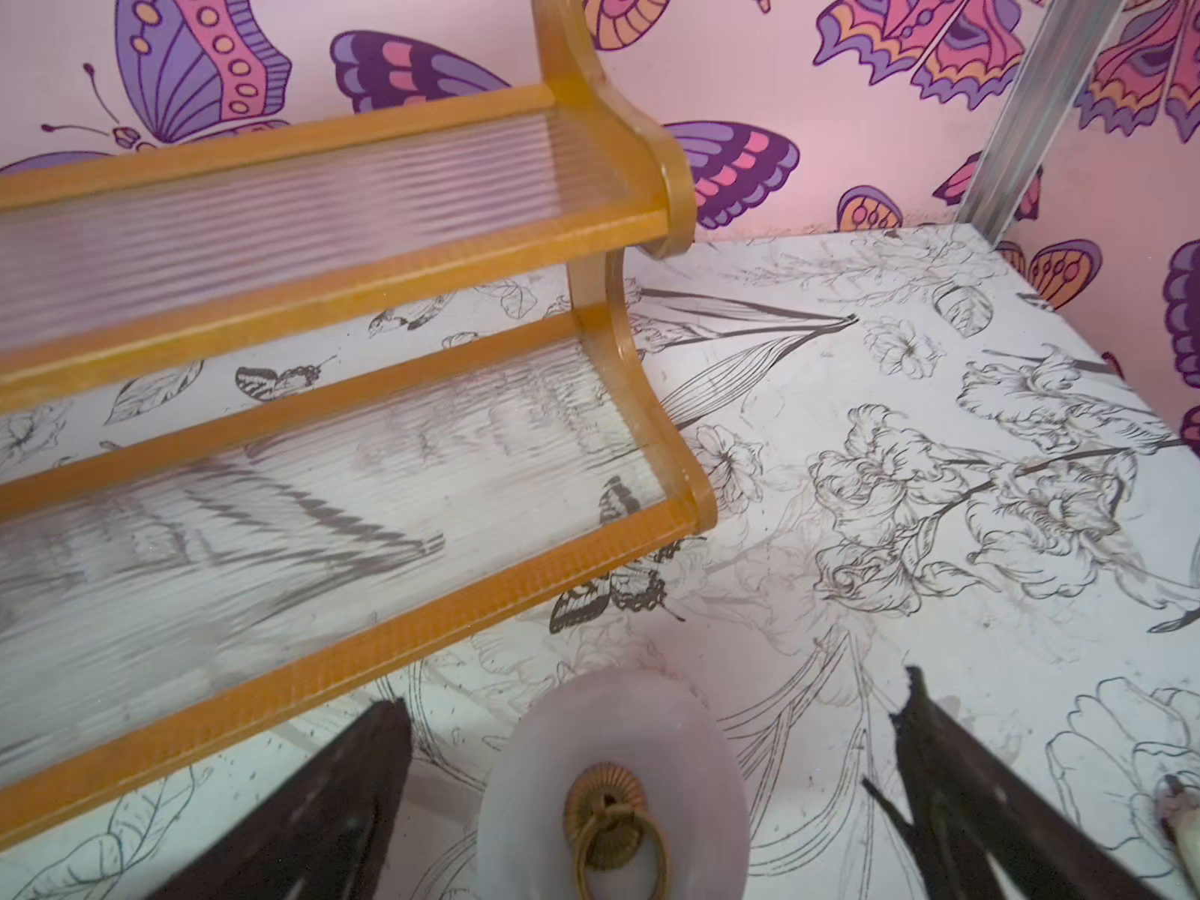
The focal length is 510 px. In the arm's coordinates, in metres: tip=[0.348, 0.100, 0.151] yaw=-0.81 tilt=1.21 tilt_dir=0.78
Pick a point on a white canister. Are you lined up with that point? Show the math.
White canister: at (609, 786)
Spot straight below the gripper: (656, 791)
Error right in the picture ≈ -0.012 m
Error up in the picture ≈ 0.000 m
Picture right, in the arm's axes = (cos(yaw), sin(yaw)) = (cos(-0.81), sin(-0.81)) = (0.689, -0.724)
Picture up, in the arm's axes = (-sin(yaw), cos(yaw)) = (0.724, 0.689)
Move = error right * picture right + error up * picture up = -0.012 * (0.689, -0.724) + 0.000 * (0.724, 0.689) = (-0.008, 0.009) m
New position = tip + move = (0.348, 0.100) + (-0.008, 0.009) = (0.340, 0.109) m
Length of the move = sqrt((-0.008)^2 + 0.009^2) = 0.012 m
Lined up (within 0.02 m)? 0.012 < 0.02, so yes
